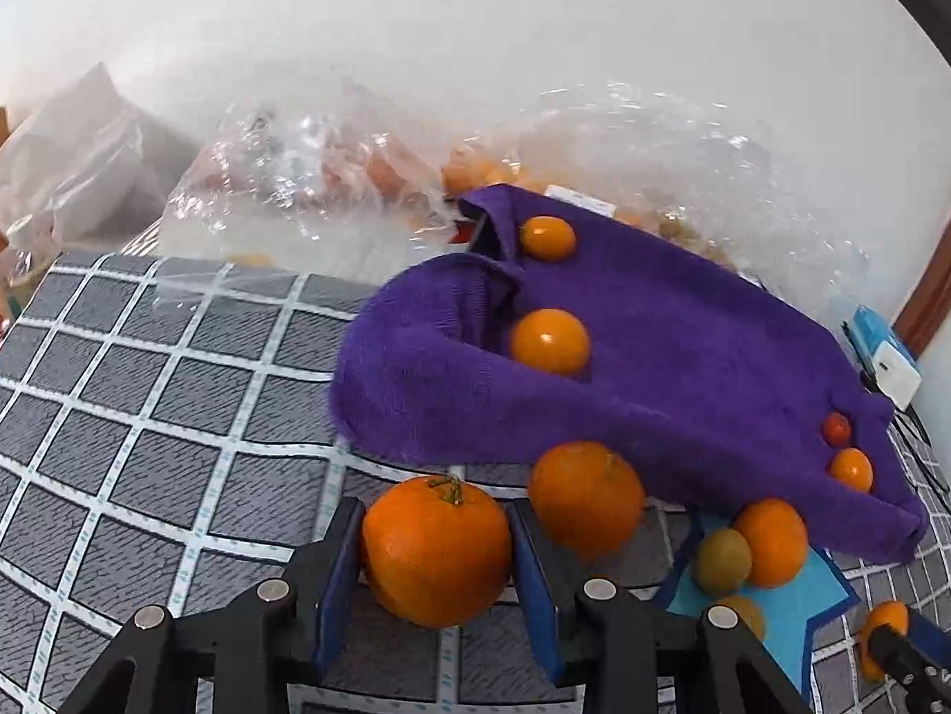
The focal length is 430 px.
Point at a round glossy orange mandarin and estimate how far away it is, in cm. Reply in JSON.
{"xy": [551, 340], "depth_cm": 16.8}
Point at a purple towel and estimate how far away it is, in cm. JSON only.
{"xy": [708, 380], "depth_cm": 21.3}
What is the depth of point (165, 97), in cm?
32.7
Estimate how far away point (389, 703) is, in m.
0.095
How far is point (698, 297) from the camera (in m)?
0.275
